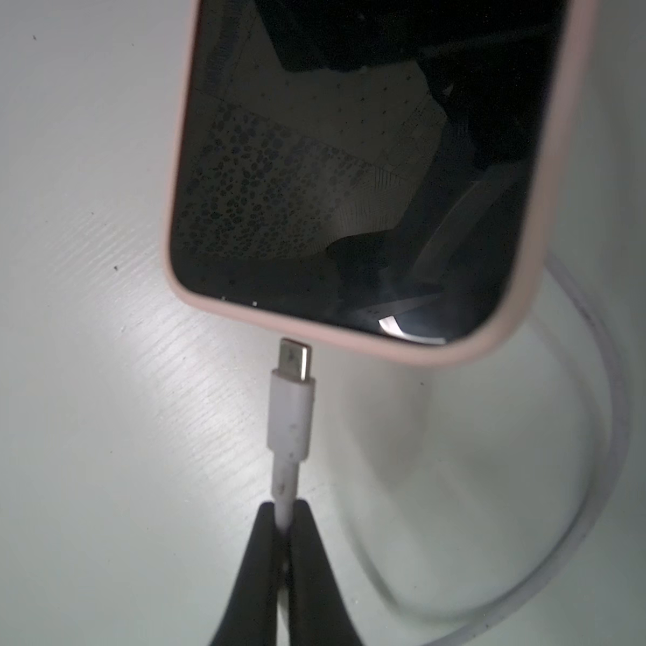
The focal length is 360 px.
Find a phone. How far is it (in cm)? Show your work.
Location: (376, 122)
Endpoints: (180, 136), (558, 189)
Apparent size = sqrt((558 - 180)^2 + (189 - 136)^2) = 382 px
Real size: about 8.0 cm
Depth = focal length * real size / apparent size = 360 * 8.0 / 382 = 7.5 cm
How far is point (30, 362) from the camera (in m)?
0.168
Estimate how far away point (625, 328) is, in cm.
12.4
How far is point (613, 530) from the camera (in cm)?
12.6
